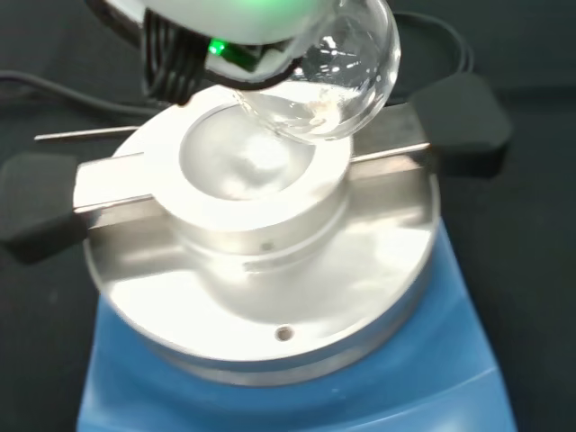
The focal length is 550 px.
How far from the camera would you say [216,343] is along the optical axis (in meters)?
0.189

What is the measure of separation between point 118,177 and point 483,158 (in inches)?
5.32

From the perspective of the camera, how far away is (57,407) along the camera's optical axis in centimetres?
27.3

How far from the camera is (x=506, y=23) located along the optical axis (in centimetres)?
42.9

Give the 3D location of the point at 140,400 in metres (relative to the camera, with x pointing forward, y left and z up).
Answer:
(0.212, 0.057, -0.070)

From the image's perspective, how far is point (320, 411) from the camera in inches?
7.96

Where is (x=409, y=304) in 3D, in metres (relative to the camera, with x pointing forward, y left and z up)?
(0.210, -0.045, -0.034)

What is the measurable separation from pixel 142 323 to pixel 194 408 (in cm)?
4.0

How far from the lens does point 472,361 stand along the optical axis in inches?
8.22

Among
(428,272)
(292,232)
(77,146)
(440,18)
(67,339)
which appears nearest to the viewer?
(292,232)

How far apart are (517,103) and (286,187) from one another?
0.250 metres

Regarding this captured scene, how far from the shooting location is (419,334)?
0.218 meters

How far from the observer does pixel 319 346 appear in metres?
0.186

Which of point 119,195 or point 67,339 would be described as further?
point 67,339

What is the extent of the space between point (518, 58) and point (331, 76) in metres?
0.305

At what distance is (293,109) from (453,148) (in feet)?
0.238

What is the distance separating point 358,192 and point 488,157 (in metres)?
0.049

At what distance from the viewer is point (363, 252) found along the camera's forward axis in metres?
0.206

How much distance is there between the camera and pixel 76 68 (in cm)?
43.6

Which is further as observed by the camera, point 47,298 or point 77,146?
point 77,146

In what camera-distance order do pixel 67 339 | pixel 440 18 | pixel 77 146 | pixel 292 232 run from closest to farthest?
1. pixel 292 232
2. pixel 67 339
3. pixel 77 146
4. pixel 440 18

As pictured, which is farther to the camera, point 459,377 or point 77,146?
point 77,146

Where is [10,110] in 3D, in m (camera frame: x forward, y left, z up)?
(0.411, 0.207, 0.079)
